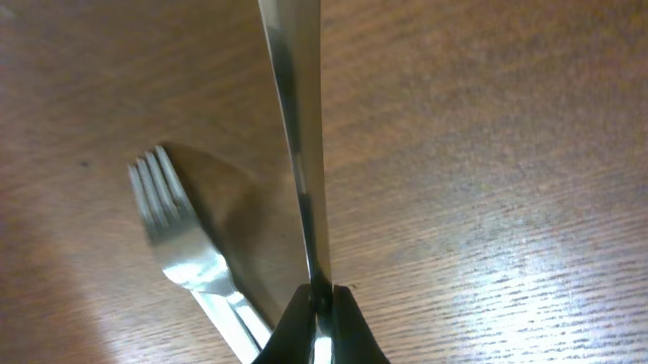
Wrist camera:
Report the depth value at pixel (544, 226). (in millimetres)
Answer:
Approximately 129mm.
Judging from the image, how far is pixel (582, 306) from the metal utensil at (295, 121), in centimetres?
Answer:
Around 14.1cm.
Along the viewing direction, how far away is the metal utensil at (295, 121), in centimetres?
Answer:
Estimated at 13.6cm.
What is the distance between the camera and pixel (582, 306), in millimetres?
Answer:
I'd estimate 135mm.
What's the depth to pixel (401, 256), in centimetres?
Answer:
About 13.9cm.
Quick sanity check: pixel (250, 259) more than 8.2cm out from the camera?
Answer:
yes
